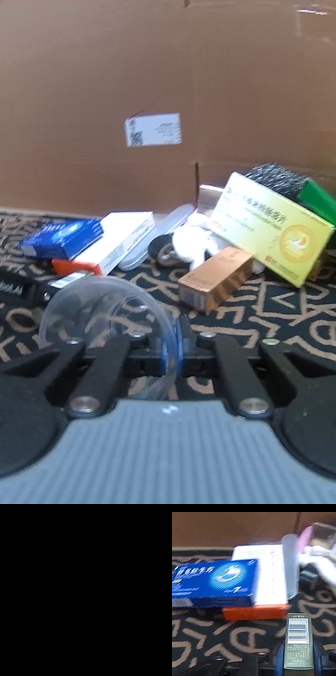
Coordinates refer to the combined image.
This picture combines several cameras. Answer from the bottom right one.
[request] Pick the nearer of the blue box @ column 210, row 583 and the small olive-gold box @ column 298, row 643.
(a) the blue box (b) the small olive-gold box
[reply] (b)
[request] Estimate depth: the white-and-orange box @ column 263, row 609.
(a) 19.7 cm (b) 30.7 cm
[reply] (a)
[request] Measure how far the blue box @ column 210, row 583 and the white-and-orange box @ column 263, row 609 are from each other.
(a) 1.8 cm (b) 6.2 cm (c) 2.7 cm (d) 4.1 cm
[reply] (b)
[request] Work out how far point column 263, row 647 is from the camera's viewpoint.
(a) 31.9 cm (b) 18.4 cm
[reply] (b)
